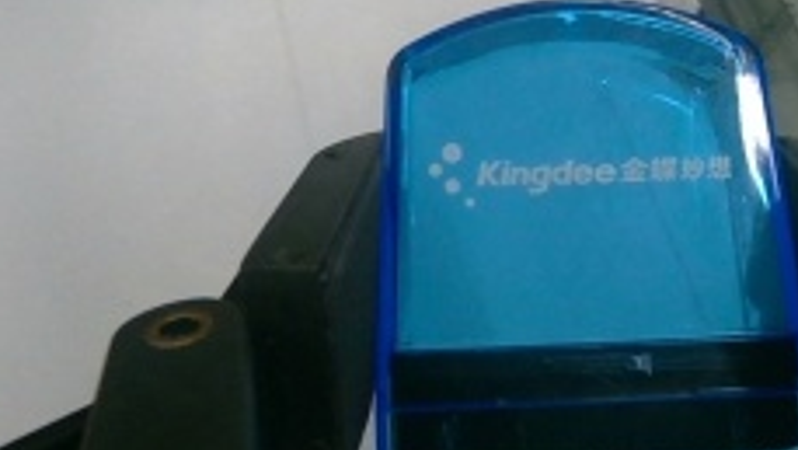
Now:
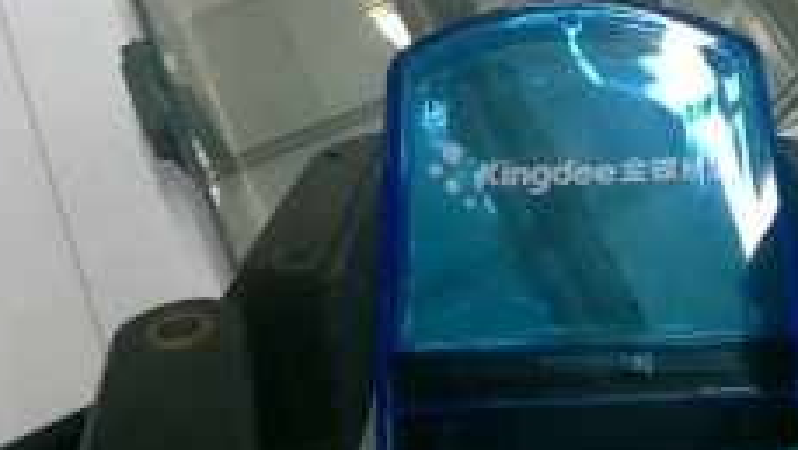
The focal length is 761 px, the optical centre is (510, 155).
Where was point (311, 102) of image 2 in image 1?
[791, 50]
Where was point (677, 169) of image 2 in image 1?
moved
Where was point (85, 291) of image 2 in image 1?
hidden
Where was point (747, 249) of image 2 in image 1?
moved
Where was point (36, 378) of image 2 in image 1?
hidden
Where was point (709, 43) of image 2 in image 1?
moved
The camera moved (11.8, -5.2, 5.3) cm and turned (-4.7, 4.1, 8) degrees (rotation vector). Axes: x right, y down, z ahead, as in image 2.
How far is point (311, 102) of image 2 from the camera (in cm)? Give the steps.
In image 1: (791, 50)
Lens distortion: small
Without the rotation = (791, 50) rotated by (4.7, -4.1, -8) degrees = (713, -46)
Disparity in x = 713 - 311 = 402 px
Pixels from centre = 713 - 510 = 203 px
Depth = (focal length * move right - pixels from centre * move ahead) / disparity = (761 * 11.8 - 203 * 5.3) / 402 = (8979.8 - 1075.9) / 402 = 7903.9 / 402 = 19.7 cm
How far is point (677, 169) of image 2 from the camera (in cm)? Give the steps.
In image 1: it moved, so can't triangulate
Depth by eye ~ 8.2 cm
